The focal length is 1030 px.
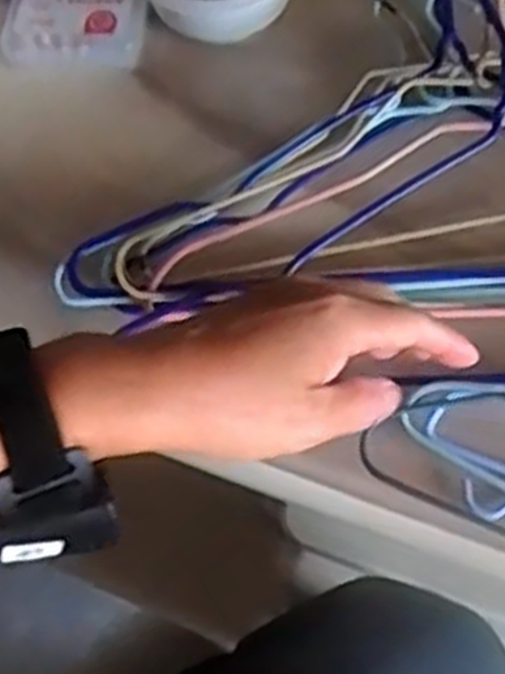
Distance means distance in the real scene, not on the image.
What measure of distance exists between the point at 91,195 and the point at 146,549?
49.3cm

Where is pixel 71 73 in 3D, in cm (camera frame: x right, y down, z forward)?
(-11.4, -16.5, 63.3)

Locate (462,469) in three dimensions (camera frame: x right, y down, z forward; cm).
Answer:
(9.7, 6.1, 49.3)

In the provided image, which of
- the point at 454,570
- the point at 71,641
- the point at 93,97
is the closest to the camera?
the point at 454,570

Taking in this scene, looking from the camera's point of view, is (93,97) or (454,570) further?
(93,97)

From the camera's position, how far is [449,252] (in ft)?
1.818

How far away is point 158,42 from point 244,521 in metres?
0.512

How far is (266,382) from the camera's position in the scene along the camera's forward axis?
0.385 metres

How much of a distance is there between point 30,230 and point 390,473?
259 millimetres

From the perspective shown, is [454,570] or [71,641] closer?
[454,570]

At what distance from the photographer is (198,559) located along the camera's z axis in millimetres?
1009

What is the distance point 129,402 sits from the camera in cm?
36.4

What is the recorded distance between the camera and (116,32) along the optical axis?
2.039 ft

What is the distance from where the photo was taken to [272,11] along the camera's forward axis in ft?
2.039

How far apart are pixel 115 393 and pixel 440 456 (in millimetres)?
192

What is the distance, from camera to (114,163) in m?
0.608

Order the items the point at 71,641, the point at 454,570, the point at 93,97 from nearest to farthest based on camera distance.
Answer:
1. the point at 454,570
2. the point at 93,97
3. the point at 71,641

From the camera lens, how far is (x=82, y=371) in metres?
0.364

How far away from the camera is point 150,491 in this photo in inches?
39.25

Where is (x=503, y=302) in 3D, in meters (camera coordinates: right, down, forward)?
(0.126, -0.018, 0.529)

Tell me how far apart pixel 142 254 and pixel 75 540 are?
0.619 feet

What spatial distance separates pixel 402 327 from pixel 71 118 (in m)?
0.299
